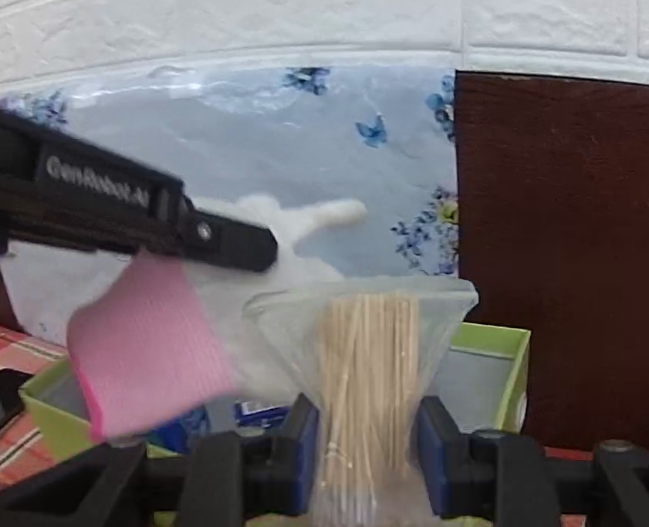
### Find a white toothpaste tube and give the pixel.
not found

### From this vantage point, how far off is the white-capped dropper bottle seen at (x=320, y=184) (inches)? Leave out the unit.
not in view

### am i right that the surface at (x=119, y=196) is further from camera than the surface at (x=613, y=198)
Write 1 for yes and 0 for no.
0

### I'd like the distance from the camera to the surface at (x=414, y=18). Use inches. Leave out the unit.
12.6

